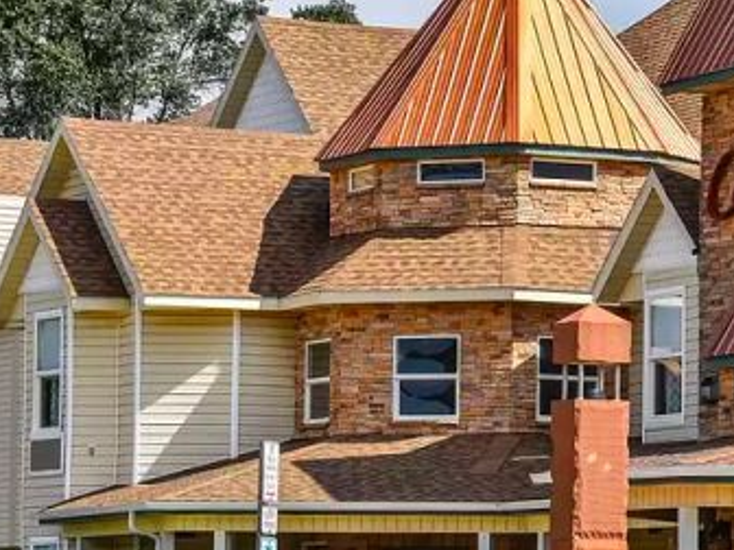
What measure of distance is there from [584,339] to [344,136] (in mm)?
22372

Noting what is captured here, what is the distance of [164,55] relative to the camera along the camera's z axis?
76.1 meters

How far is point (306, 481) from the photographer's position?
133 ft

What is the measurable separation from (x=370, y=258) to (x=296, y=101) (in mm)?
6981

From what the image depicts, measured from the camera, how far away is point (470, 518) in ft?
127

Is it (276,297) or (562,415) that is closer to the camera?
(562,415)

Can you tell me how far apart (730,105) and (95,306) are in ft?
33.2

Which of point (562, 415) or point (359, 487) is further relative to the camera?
point (359, 487)

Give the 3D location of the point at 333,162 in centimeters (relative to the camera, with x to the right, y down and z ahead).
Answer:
(-50, -165, 4422)

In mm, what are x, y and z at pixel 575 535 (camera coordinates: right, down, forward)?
(1544, 1932, 22191)

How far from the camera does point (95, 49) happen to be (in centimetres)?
7424

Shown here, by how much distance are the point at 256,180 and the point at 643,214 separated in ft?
25.8

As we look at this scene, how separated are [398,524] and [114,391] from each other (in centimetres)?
640

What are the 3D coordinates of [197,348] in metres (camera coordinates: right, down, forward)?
(-2.47, 1.07, 43.73)

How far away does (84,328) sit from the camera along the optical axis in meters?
43.9

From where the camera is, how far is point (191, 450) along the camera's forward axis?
43626mm

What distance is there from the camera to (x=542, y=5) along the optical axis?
44.9m

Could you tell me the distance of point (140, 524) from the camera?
40537 millimetres

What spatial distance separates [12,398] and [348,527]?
29.8 feet

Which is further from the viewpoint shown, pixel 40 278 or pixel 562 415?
pixel 40 278

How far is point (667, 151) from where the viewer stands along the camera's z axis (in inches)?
1726
